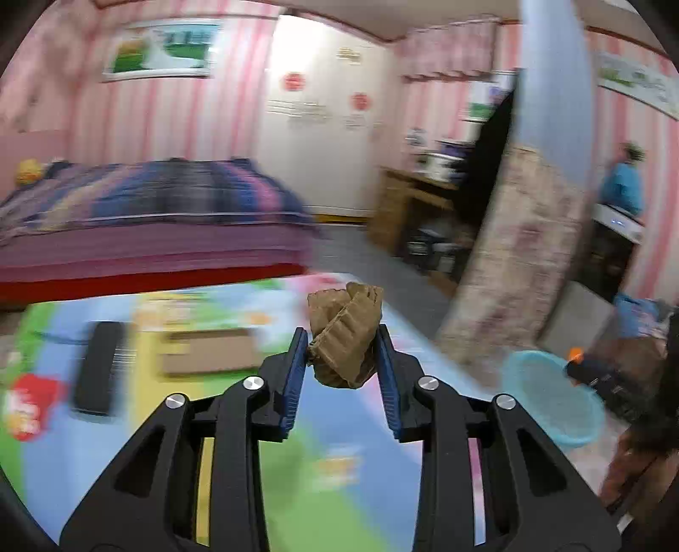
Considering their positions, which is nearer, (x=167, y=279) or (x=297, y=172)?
(x=167, y=279)

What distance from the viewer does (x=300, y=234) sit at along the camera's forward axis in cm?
114.2

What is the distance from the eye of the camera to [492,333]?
100.8 centimetres

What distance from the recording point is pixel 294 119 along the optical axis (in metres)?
2.141

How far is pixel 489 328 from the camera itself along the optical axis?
0.972m

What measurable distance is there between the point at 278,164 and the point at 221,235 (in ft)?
5.117

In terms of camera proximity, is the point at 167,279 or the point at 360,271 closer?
the point at 167,279

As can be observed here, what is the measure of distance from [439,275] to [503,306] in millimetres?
907

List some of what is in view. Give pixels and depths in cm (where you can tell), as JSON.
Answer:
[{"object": "black phone", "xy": [100, 367]}, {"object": "crumpled brown paper", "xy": [345, 340], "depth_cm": 10.7}, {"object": "tan phone case", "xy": [208, 353], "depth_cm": 30.6}, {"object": "cartoon-print table", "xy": [268, 480], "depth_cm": 18.2}]

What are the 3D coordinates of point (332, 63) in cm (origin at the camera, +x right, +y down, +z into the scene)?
(-7.6, -205.7, 200.6)

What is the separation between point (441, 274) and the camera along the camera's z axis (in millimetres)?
1836

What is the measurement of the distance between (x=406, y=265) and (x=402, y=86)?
214.9 cm

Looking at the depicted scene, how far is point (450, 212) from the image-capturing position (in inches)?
73.20

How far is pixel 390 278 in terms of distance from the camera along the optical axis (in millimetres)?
1859

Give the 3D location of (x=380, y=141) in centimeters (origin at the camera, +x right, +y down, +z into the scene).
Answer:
(46.2, -145.2, 267.6)

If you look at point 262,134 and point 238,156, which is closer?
point 262,134

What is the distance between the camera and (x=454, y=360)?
0.981 m

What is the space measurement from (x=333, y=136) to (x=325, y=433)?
263.8cm
